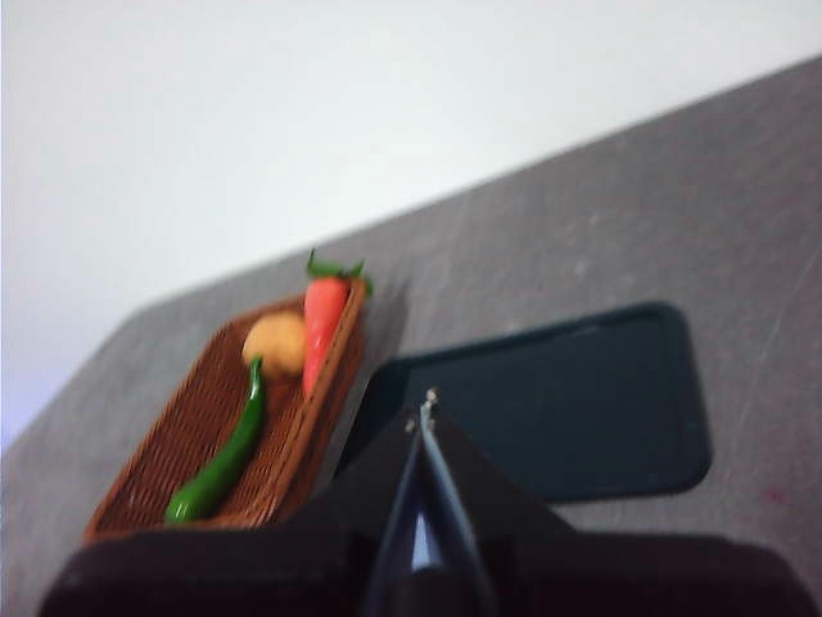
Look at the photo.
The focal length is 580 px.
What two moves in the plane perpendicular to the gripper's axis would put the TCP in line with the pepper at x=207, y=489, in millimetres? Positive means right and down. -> [-174, 238]
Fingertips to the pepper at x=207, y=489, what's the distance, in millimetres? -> 409
